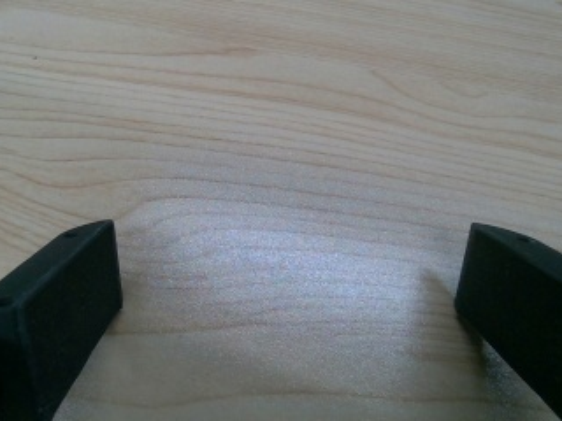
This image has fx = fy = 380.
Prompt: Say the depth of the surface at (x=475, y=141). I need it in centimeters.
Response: 9.6 cm

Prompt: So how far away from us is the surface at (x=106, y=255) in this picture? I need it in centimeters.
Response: 6.0 cm

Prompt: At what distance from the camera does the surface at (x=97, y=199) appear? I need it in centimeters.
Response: 7.9 cm

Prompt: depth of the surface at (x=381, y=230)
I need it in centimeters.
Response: 8.2 cm

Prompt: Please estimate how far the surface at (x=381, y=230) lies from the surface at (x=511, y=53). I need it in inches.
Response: 2.8 in

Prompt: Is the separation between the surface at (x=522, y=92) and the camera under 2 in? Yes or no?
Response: No

